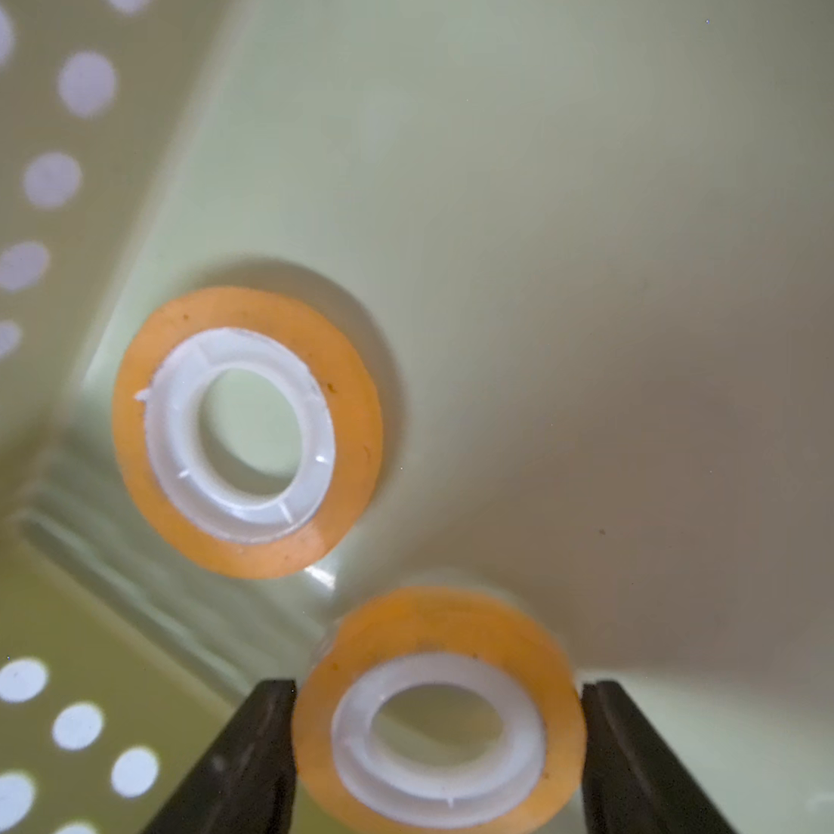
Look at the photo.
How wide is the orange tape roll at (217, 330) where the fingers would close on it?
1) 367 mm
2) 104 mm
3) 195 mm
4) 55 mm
4) 55 mm
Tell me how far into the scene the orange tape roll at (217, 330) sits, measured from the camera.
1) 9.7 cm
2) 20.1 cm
1) 9.7 cm
